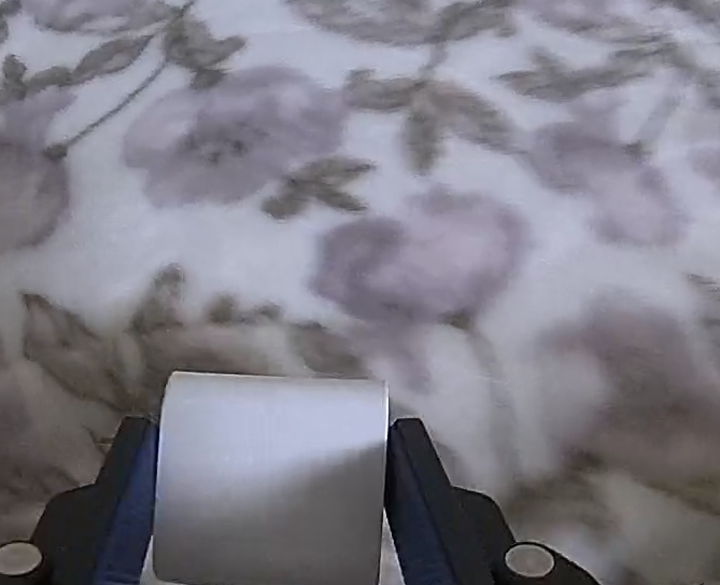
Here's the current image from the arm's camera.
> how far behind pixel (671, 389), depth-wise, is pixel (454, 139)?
3.6 centimetres.
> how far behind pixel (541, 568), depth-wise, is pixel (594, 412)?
10.7 centimetres.
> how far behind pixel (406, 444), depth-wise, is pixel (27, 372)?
6.6 centimetres.
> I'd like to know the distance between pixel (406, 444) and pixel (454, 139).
14.4 centimetres.
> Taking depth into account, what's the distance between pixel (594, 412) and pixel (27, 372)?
16.5 centimetres.
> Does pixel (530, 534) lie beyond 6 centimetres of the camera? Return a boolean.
True
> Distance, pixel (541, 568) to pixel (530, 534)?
9.0 centimetres.
